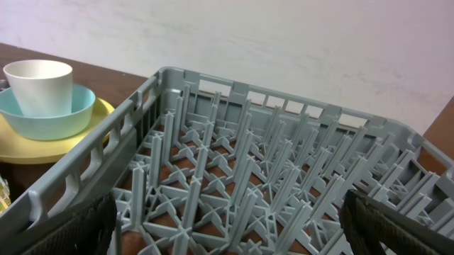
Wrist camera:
Prompt: Please indicate whether the robot's gripper is to the left or right of the small white cup at <46, 81> in the image.
A: left B: right
Response: B

Prompt: Hey, the place where the small white cup at <46, 81> is: how would the light blue bowl at <50, 127> have to move to get there, in the camera's left/right, up/down and forward/back?
A: 1 mm left; 61 mm down; 5 mm back B: 1 mm left; 61 mm up; 5 mm back
Response: B

Prompt: Relative to the round yellow plate at <25, 151>, how far left/right, up/down and forward/back is the light blue bowl at <50, 127>, using the camera's directions?
A: 27 mm right; 32 mm up; 6 mm forward B: 27 mm left; 32 mm down; 6 mm forward C: 27 mm left; 32 mm up; 6 mm forward D: 27 mm right; 32 mm down; 6 mm forward
Response: A

